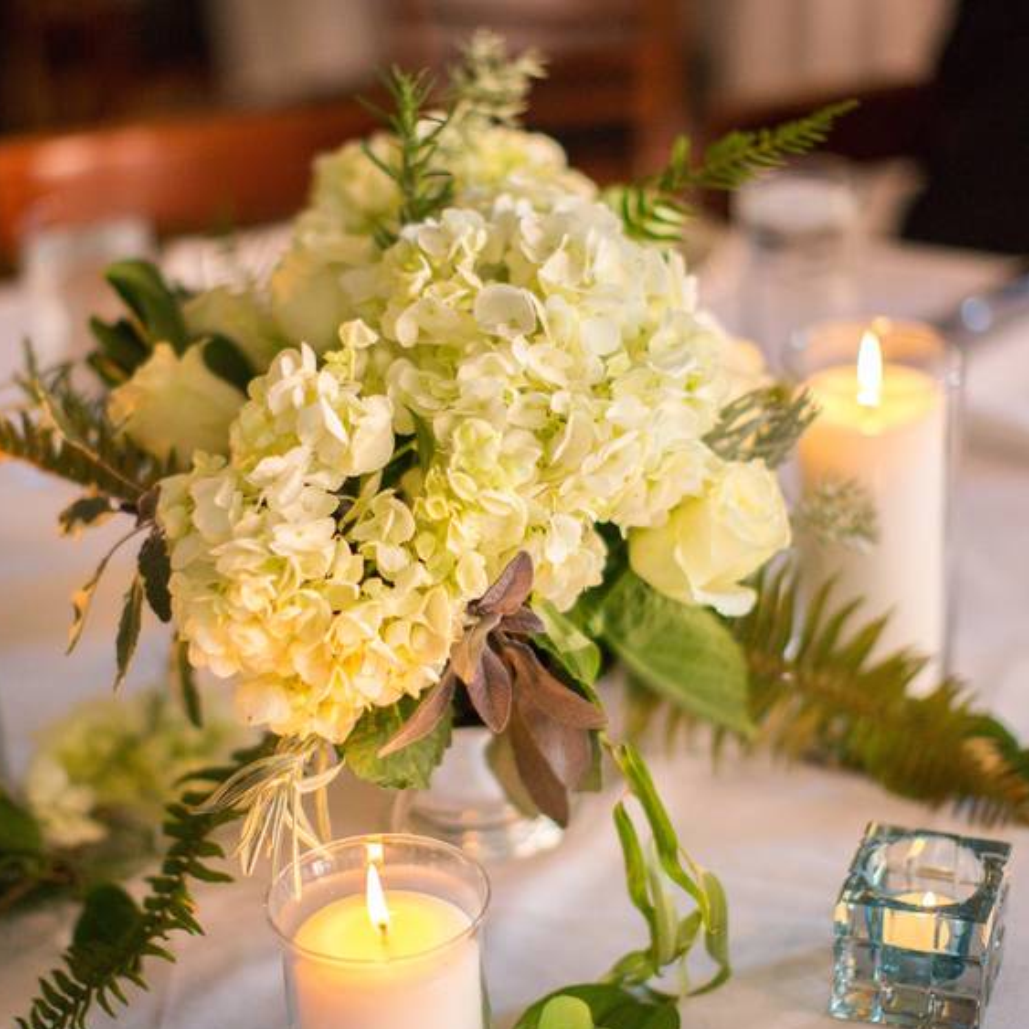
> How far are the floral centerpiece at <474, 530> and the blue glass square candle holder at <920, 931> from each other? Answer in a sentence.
I'd say 22.6 centimeters.
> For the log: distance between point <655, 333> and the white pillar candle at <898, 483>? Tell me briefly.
Around 20.3 centimeters.
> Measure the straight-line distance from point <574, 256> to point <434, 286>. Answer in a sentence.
They're about 5.5 centimeters apart.
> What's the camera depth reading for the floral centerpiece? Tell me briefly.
Approximately 103.1 centimeters.
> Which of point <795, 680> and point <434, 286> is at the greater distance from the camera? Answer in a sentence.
Point <795, 680> is deeper.
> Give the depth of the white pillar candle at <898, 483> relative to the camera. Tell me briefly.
About 123.6 centimeters from the camera.
